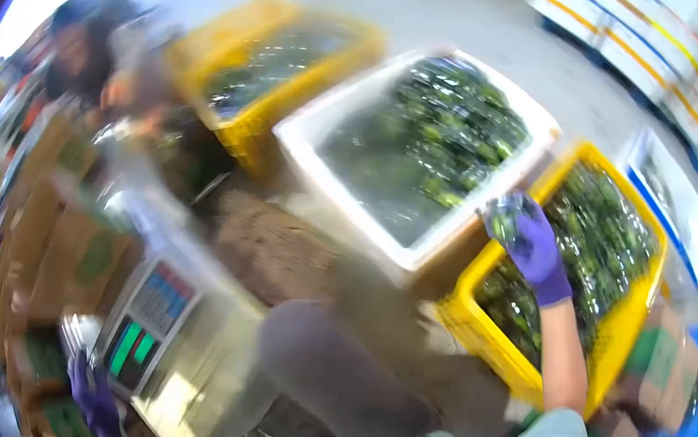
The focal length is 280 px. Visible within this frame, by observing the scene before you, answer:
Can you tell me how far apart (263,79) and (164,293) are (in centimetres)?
67.7

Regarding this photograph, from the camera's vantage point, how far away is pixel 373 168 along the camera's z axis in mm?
718

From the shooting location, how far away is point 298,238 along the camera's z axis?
1.855 ft

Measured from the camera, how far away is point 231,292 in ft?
1.423

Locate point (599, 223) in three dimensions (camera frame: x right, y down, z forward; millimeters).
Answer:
(662, 4, 535)

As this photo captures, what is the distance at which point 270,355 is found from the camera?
322 millimetres

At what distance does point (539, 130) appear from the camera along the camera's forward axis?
57.9 cm

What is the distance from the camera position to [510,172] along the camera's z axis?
1.734ft

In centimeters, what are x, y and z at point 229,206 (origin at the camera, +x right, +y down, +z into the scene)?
(-27.8, -3.0, 61.7)

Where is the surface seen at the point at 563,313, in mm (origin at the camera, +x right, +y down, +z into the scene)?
(304, 135, 301)

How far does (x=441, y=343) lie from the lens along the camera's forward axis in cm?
66.3

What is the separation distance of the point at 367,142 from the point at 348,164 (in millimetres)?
75

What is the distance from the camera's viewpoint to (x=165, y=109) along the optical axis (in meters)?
0.702

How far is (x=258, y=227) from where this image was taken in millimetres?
584
